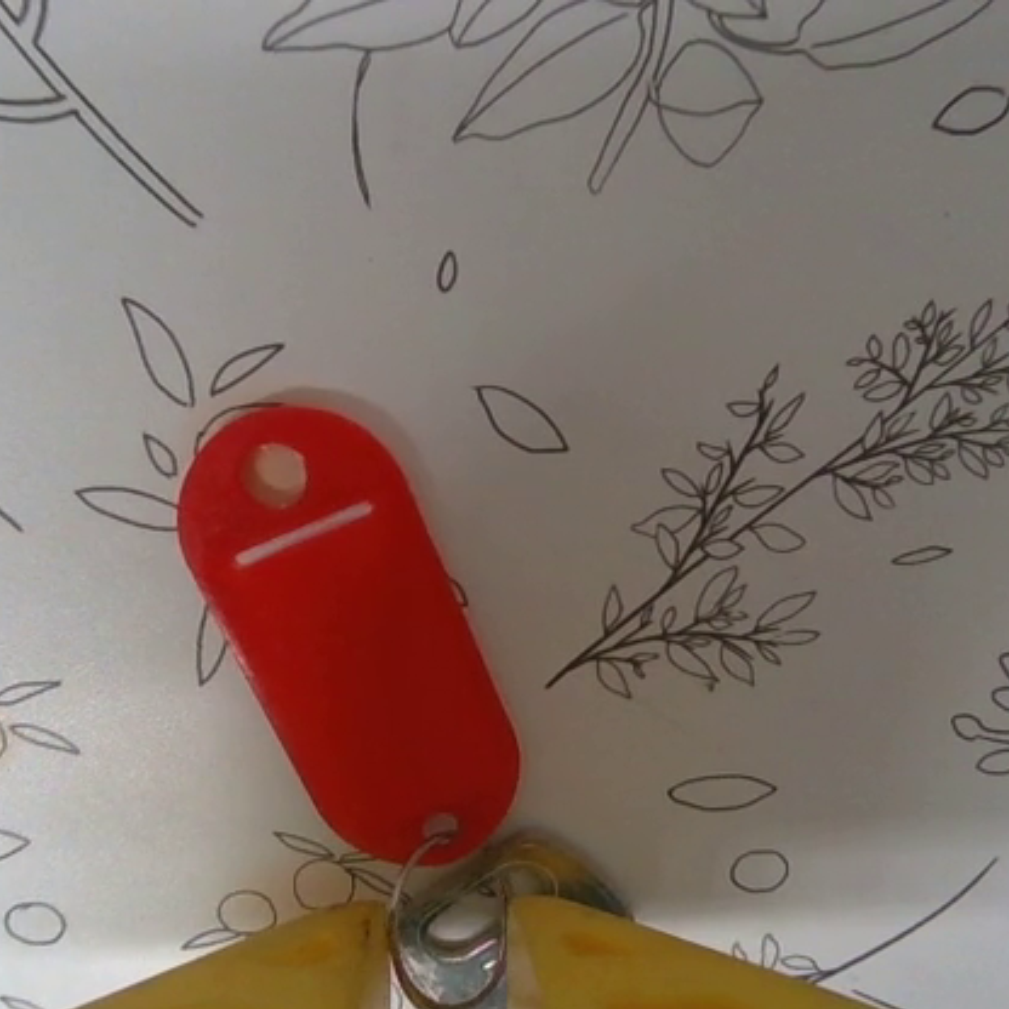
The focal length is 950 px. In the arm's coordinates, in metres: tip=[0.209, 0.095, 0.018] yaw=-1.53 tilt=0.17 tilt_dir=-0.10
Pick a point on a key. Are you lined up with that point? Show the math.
Key: pixel (345, 636)
Where the gripper would land: (444, 888)
Gap right in the image ≈ -0.010 m
Gap up in the image ≈ 0.029 m
Image right, in the arm's axes = (cos(yaw), sin(yaw)) = (cos(-1.53), sin(-1.53)) = (0.041, -0.999)
Image up, in the arm's axes = (-sin(yaw), cos(yaw)) = (0.999, 0.041)
Move = gap right · image right + gap up · image up = -0.010 · (0.041, -0.999) + 0.029 · (0.999, 0.041) = (0.029, 0.011) m
New position = tip + move = (0.209, 0.095) + (0.029, 0.011) = (0.238, 0.106) m
Distance to move = √(0.029² + 0.011²) = 0.031 m
Lined up (within 0.02 m)? 0.031 ≥ 0.02, so no
